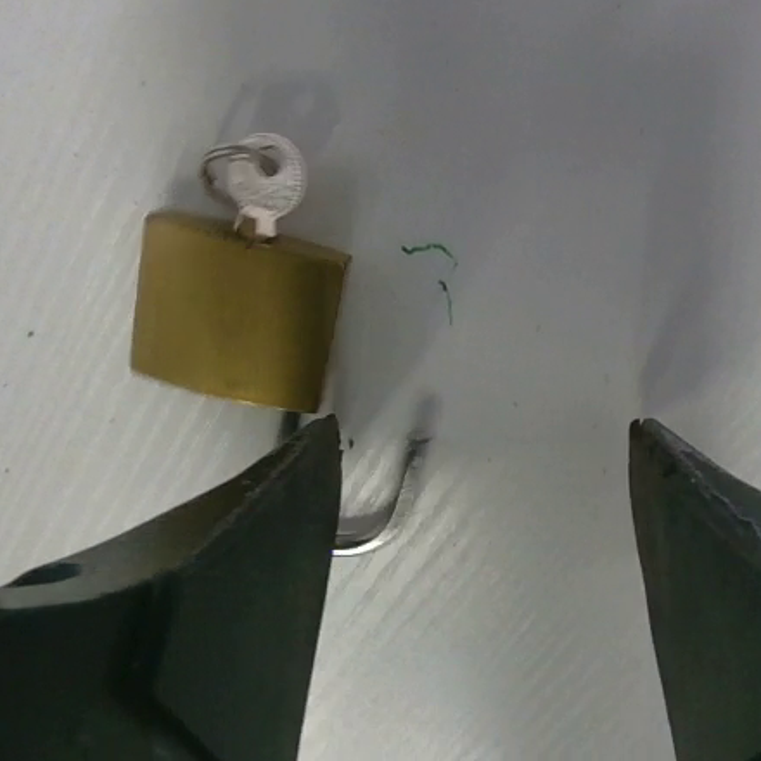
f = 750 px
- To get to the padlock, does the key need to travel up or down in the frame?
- down
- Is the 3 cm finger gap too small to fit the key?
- no
